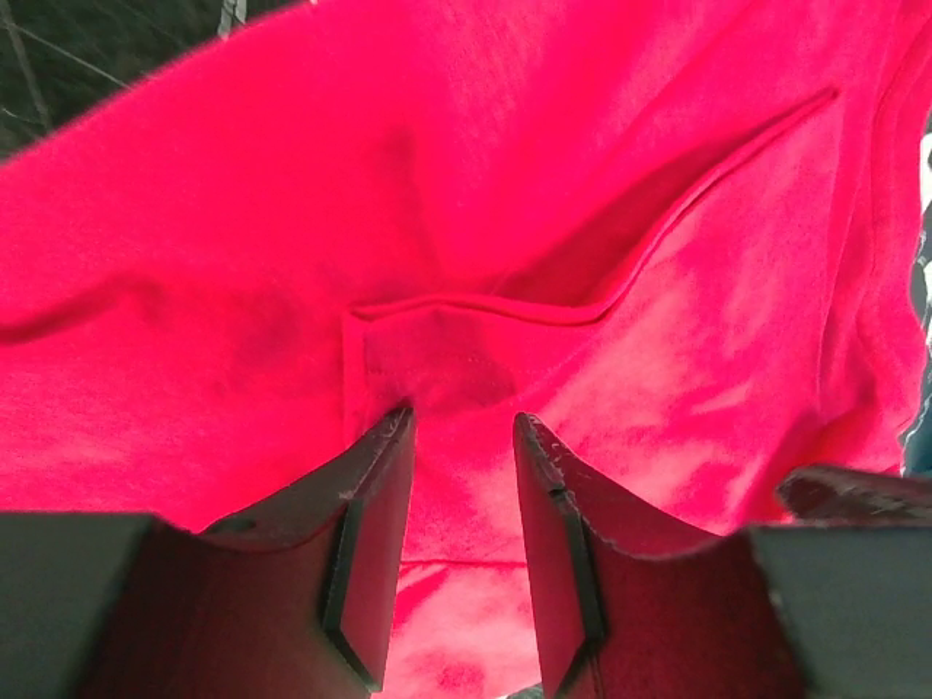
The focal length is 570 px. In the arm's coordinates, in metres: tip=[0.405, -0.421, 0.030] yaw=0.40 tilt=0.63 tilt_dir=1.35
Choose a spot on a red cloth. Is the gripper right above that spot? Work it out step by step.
Red cloth: at (626, 222)
Going straight down, the gripper lands at: (460, 427)
Gap right in the picture ≈ 0.049 m
Gap up in the picture ≈ 0.051 m
Picture right, in the arm's axes = (cos(yaw), sin(yaw)) = (cos(0.40), sin(0.40)) = (0.921, 0.389)
Picture up, in the arm's axes = (-sin(yaw), cos(yaw)) = (-0.389, 0.921)
Move = gap right × picture right + gap up × picture up = 0.049 × (0.921, 0.389) + 0.051 × (-0.389, 0.921) = (0.025, 0.066) m
New position = tip + move = (0.405, -0.421) + (0.025, 0.066) = (0.430, -0.355) m
Distance to move = √(0.025² + 0.066²) = 0.071 m
Lined up (within 0.02 m)? 0.071 ≥ 0.02, so no
